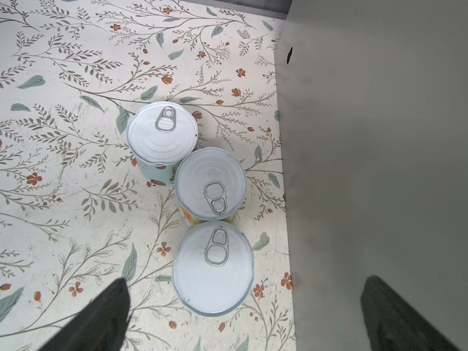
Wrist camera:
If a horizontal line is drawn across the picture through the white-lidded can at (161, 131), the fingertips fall below it.
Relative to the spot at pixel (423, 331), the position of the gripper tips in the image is higher.
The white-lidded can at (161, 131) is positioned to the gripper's left.
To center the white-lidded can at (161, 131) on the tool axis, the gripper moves 3.5 inches left and 0.8 inches down.
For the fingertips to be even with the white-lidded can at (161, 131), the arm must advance 7.6 inches.
